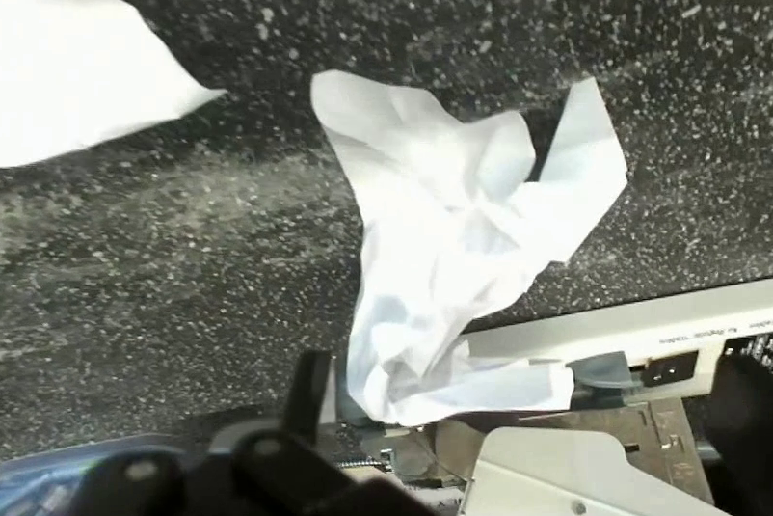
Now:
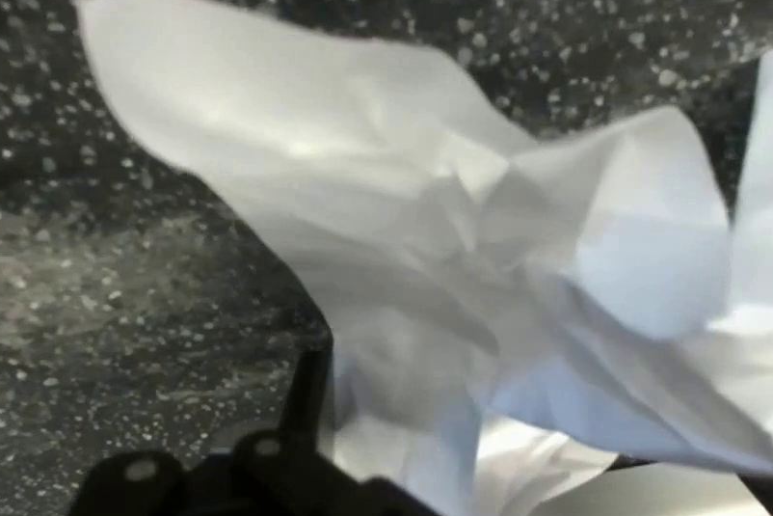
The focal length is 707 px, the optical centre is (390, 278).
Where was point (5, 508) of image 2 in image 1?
[154, 339]
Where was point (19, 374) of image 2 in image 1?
[191, 244]
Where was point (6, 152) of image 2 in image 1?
[220, 122]
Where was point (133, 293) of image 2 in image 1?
[263, 197]
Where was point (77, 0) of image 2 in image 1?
[270, 57]
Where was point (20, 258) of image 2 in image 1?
[212, 175]
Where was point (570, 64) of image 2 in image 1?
[484, 87]
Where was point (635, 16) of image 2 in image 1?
[513, 68]
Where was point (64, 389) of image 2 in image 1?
[212, 254]
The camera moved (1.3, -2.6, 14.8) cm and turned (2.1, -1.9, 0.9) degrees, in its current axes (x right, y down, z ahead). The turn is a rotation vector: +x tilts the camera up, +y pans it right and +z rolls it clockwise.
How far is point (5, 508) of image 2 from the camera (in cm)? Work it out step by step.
Match in image 1: (154, 339)
Lens distortion: small
Without the rotation = (154, 339) rotated by (-2.1, 1.9, -0.9) degrees = (180, 368)
Disparity in x = 180 - 5 = 175 px
Pixels from centre = 180 - 390 = -210 px
Depth = (focal length * move right - pixels from centre * move ahead) / disparity = (707 * 1.3 - (-210) * 14.8) / 175 = (919.1 - (-3108)) / 175 = 4027.1 / 175 = 23.0 cm
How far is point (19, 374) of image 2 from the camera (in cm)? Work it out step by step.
Match in image 1: (191, 244)
Lens distortion: small
Without the rotation = (191, 244) rotated by (-2.1, 1.9, -0.9) degrees = (216, 273)
Disparity in x = 216 - 19 = 197 px
Pixels from centre = 216 - 390 = -174 px
Depth = (focal length * move right - pixels from centre * move ahead) / disparity = (707 * 1.3 - (-174) * 14.8) / 197 = (919.1 - (-2575.2)) / 197 = 3494.3 / 197 = 17.7 cm
